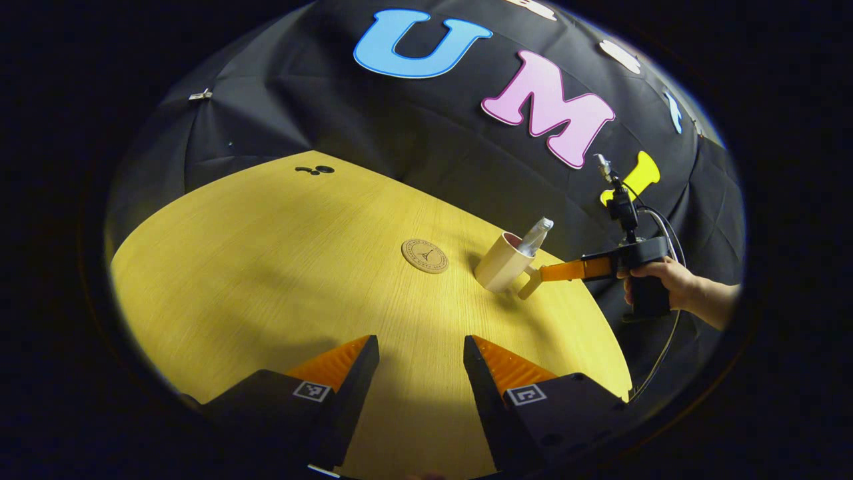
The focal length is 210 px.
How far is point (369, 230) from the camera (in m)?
0.367
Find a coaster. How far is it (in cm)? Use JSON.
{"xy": [424, 255], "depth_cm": 37.5}
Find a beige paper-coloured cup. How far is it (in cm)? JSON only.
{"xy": [504, 262], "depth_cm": 34.2}
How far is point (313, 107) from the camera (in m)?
0.434
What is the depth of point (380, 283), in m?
0.275
